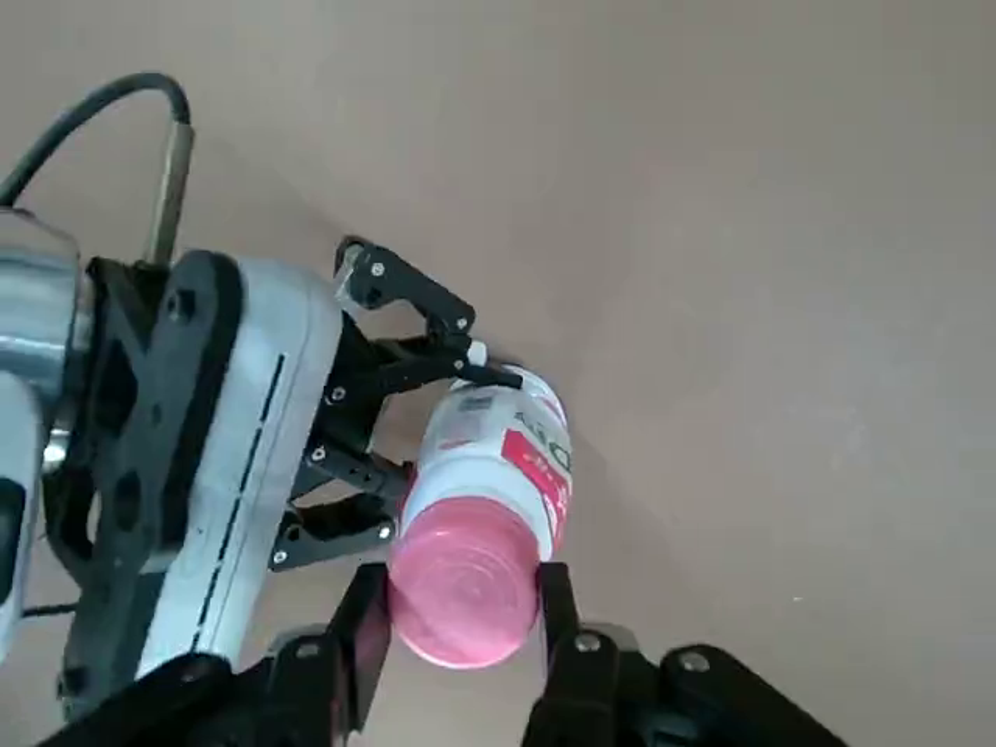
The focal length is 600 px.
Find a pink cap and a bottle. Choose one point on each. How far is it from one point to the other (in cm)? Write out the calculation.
Pink cap: pixel (464, 561), depth ≈ 14.1 cm
Bottle: pixel (489, 498), depth ≈ 15.7 cm
Difference across the image ≈ 1.3 cm
Depth difference = 15.7 - 14.1 = 1.6 cm
Straight-line distance = √(difference across the image² + depth difference²) = √(1.3² + 1.6²) = 2.1 cm
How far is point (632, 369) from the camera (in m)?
0.330
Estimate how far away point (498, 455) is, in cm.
17.7
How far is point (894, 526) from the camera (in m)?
0.333
